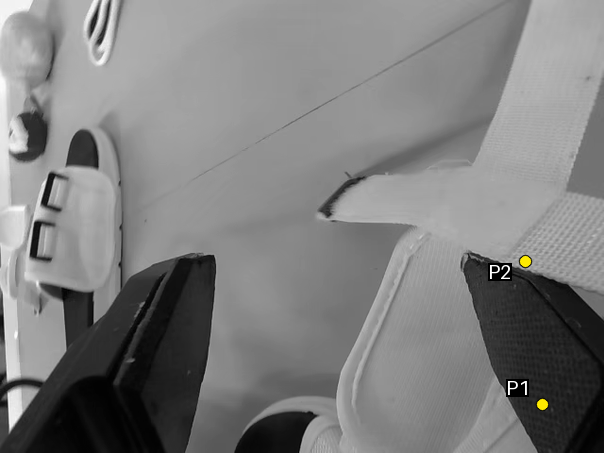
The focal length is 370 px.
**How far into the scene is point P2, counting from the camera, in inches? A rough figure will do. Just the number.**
3

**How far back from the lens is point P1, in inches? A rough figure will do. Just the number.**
3

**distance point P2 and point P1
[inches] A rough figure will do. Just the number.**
1

